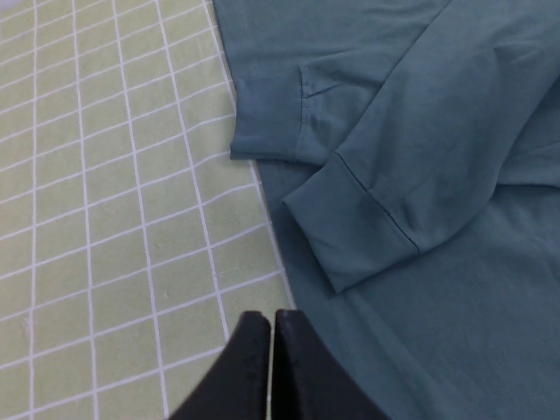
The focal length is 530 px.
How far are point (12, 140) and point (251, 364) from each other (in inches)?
19.22

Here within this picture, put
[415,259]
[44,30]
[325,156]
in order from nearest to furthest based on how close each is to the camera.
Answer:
[415,259] < [325,156] < [44,30]

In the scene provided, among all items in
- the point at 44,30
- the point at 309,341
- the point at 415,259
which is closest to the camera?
the point at 309,341

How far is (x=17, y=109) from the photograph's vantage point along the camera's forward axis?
20.47 inches

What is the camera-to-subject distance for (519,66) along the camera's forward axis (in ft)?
1.208

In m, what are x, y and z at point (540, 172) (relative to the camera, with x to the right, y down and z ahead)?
(0.170, -0.024, 0.353)

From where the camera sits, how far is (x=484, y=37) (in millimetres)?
377

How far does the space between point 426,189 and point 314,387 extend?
294 mm

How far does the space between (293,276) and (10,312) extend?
0.221 meters

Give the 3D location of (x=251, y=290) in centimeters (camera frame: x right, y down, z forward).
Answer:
(-1.9, 5.6, 36.0)

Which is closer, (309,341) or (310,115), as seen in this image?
(309,341)

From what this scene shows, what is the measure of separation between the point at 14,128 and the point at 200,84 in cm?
19.2

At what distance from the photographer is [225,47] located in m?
0.494

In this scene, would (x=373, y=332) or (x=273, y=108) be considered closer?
(x=373, y=332)

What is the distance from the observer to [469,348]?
30.7 cm

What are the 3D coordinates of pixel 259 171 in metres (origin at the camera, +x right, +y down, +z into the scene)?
(-0.016, -0.030, 0.410)

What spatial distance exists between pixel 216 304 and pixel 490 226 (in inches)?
7.37

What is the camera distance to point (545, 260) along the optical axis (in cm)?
32.3

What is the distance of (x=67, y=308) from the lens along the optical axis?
1.268 ft

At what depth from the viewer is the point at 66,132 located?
48.7cm

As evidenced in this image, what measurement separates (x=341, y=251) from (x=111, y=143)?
0.239 metres

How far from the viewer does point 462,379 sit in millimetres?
299

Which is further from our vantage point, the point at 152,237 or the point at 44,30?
the point at 44,30
